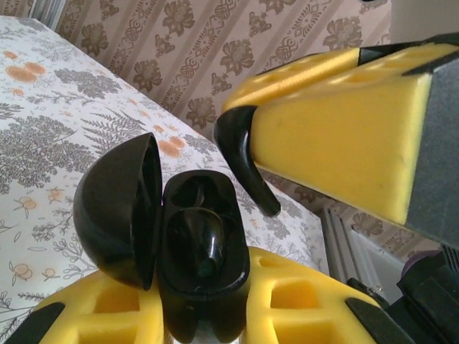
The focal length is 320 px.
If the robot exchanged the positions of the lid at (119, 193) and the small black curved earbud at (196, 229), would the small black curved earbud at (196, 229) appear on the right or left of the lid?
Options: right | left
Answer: left
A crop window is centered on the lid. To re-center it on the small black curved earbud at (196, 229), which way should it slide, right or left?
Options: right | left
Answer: right
